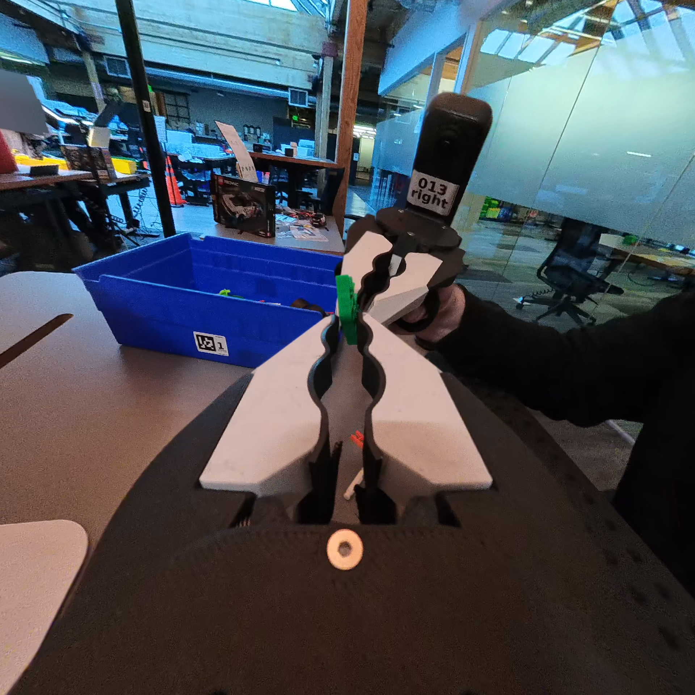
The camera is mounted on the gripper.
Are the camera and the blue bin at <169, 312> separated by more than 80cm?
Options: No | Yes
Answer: No
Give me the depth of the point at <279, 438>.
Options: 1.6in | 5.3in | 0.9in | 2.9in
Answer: 2.9in
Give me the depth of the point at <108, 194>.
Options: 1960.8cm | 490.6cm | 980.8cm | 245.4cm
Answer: 245.4cm
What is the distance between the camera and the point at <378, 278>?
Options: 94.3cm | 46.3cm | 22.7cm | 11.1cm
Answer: 22.7cm
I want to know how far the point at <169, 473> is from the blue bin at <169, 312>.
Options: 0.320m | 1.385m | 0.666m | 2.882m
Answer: 0.320m
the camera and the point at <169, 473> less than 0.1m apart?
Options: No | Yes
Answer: Yes
